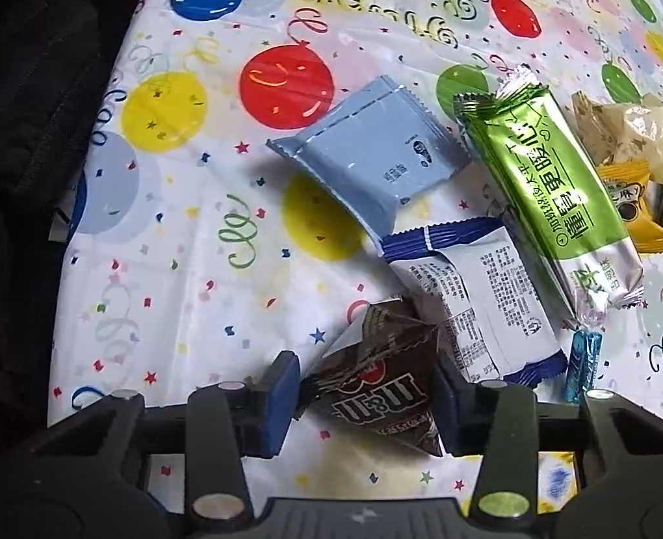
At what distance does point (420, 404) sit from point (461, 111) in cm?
13.5

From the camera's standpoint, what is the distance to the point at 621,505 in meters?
0.05

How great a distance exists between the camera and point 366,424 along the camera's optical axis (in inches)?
5.83

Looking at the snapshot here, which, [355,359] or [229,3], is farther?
[229,3]

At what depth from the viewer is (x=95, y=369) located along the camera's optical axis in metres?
0.16

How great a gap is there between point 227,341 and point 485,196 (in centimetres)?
14.0

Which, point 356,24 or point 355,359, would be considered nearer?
point 355,359

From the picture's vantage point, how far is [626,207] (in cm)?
21.6

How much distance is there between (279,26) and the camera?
227mm

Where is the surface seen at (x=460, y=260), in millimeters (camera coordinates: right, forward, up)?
(51, 189, 3)

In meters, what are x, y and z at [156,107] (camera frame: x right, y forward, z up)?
(-0.077, 0.195, 0.069)

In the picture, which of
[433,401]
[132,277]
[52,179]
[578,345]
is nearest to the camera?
[433,401]

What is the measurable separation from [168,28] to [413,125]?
0.13m

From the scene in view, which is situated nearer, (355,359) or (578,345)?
(355,359)

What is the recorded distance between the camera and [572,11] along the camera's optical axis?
32.2 centimetres

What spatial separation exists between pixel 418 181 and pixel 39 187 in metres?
0.32

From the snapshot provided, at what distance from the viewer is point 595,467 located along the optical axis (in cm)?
7.3

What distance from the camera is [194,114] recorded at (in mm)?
199

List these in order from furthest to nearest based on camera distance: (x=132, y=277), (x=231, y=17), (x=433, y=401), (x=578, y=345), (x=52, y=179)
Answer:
(x=52, y=179)
(x=231, y=17)
(x=578, y=345)
(x=132, y=277)
(x=433, y=401)

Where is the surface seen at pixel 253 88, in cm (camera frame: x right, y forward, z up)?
(-3.6, 21.0, 8.2)

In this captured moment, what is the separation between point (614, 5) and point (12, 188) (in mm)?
558

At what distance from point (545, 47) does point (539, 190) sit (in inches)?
6.16

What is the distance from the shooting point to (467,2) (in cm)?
28.0
